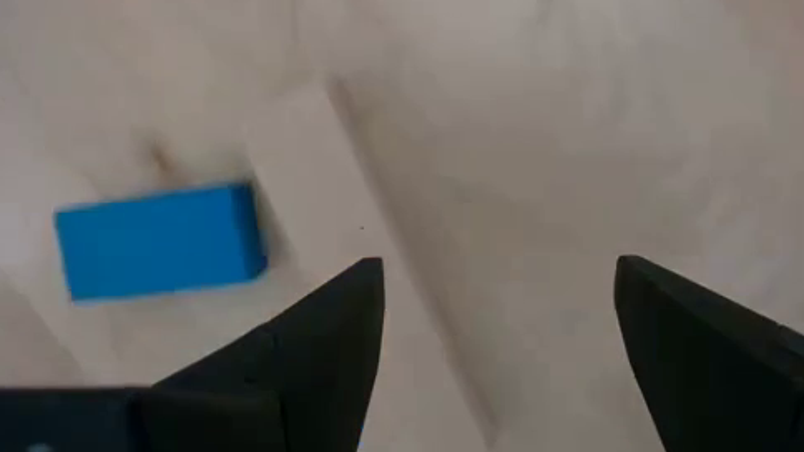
fingertip distance (the blue bar at (163,236)): 10.5 centimeters
